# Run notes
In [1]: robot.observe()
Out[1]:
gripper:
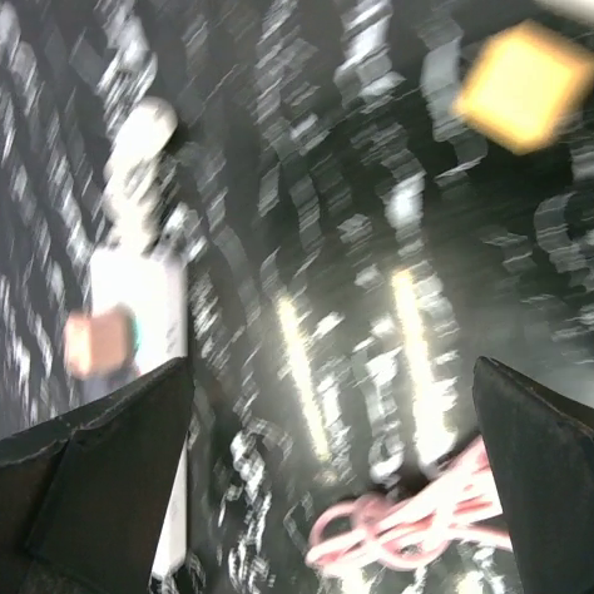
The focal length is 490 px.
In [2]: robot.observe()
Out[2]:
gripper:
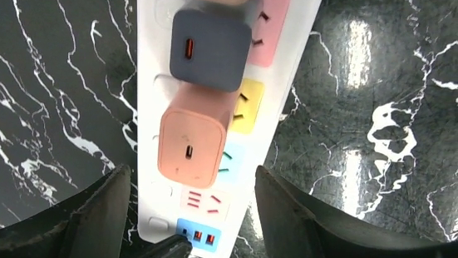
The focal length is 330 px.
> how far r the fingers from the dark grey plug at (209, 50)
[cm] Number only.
6.0
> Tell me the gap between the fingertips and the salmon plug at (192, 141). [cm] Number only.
2.2
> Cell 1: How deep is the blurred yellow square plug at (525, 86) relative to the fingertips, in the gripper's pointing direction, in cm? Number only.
14.6
